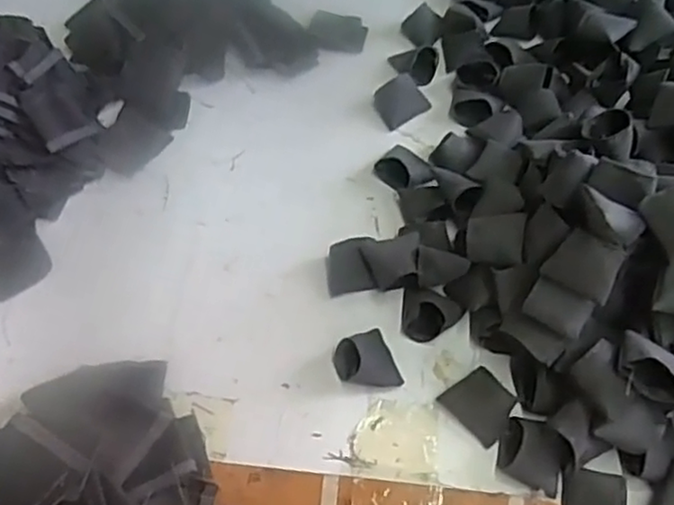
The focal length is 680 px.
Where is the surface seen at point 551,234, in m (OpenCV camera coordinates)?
(0.135, -0.012, 0.424)

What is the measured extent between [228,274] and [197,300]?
29mm

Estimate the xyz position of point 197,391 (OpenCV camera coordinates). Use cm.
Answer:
(-9.0, 9.0, 43.6)

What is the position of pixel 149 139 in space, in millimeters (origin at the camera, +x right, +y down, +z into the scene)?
(-152, -92, 549)

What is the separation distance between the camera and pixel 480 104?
0.56 metres

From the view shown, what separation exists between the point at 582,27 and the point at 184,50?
1.114 ft

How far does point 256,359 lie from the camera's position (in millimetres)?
452

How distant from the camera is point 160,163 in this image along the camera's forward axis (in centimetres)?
54.0

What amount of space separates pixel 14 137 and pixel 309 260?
0.768ft

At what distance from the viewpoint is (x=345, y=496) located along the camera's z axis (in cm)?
39.2

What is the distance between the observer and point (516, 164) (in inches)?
19.46

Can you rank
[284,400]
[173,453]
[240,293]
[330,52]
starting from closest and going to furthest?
1. [173,453]
2. [284,400]
3. [240,293]
4. [330,52]

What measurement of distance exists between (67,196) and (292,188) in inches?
6.74

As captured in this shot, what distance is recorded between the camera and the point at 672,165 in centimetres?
46.0

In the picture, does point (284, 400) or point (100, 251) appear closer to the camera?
point (284, 400)

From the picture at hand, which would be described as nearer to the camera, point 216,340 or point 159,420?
point 159,420

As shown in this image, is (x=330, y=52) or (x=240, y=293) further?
(x=330, y=52)

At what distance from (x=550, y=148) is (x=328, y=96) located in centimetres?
20.4

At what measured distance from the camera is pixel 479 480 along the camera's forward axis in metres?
0.41

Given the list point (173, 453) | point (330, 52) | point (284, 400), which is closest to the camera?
point (173, 453)

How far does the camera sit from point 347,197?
0.53 m

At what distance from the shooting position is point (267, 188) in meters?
0.53

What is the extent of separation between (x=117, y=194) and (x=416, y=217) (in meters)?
0.23
